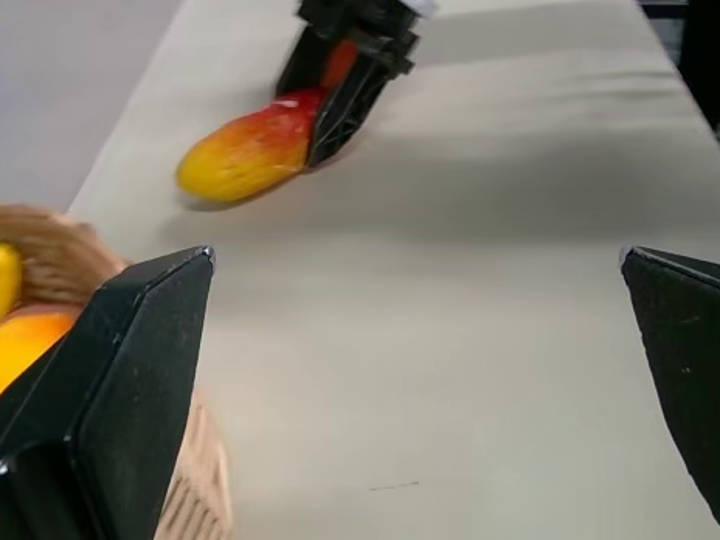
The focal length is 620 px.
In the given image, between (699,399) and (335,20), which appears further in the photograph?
(335,20)

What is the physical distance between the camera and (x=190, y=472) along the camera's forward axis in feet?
0.702

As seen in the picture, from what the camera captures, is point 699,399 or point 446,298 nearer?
point 699,399

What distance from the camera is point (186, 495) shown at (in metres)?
0.207

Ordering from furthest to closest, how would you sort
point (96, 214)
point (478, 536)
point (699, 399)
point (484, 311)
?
point (96, 214) → point (484, 311) → point (478, 536) → point (699, 399)

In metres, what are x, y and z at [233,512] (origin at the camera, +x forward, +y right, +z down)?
(0.244, -0.049, 0.095)

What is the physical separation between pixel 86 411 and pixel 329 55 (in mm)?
334

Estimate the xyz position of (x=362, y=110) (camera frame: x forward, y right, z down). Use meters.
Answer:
(0.353, 0.001, -0.093)

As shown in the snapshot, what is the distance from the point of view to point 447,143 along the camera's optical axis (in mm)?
374

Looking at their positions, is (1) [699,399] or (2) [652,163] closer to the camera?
(1) [699,399]

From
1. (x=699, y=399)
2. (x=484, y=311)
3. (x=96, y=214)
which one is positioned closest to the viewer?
(x=699, y=399)

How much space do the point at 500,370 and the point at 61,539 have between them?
22.2 centimetres

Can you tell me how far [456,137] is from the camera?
0.376 meters

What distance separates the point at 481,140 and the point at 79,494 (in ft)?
1.116

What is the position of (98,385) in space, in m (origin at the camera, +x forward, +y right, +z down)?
(0.064, -0.027, 0.012)

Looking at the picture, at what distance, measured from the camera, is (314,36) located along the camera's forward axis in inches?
14.40

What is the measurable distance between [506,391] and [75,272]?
0.576 ft

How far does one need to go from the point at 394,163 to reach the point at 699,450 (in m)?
0.304

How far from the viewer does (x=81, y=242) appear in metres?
0.221

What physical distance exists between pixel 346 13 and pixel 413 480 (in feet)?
0.739

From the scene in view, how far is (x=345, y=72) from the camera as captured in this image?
1.131 ft

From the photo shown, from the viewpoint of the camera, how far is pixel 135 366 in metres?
0.071

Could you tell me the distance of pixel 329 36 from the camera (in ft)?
1.045
